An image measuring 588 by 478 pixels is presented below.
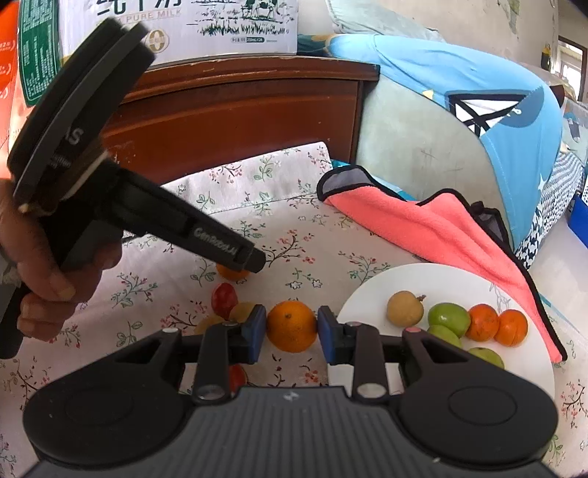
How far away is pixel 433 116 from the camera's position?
0.306 meters

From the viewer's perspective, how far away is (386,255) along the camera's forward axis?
0.883 feet

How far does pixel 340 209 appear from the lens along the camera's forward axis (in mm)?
319

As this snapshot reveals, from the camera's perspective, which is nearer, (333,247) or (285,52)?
(333,247)

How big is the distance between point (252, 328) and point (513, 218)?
33.0cm

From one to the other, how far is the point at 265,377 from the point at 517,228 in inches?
13.06

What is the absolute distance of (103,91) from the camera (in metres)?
0.069

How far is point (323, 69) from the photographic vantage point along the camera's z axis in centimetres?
31.4

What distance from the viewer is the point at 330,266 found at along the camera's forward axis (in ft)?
0.830

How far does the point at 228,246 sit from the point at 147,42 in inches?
11.37

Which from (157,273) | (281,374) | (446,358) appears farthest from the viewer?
(157,273)

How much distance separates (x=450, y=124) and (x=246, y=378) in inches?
14.35

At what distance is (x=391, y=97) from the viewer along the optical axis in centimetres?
35.7

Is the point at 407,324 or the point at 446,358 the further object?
the point at 407,324

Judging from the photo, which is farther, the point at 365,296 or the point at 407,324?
the point at 365,296

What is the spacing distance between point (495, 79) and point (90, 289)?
424 millimetres

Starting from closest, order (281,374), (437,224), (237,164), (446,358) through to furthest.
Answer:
1. (446,358)
2. (281,374)
3. (437,224)
4. (237,164)

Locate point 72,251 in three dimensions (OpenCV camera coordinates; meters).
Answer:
(-0.107, 0.002, 0.103)

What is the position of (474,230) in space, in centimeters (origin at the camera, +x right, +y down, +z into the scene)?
(19.6, -1.8, 24.2)

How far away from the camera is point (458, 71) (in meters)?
0.242

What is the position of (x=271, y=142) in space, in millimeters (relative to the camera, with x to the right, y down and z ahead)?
(-27, -147, 363)

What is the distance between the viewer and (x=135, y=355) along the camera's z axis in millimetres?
71

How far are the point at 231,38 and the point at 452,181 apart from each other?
14.00 inches
